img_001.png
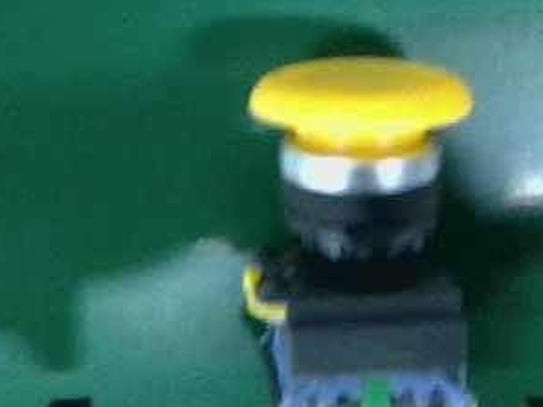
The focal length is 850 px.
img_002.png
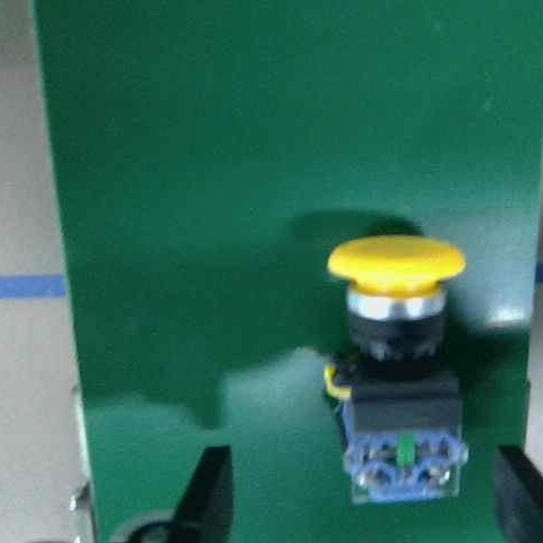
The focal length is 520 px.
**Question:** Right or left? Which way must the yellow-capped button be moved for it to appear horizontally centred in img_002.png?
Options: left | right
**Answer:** left

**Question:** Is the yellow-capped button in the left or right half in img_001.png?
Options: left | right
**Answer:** right

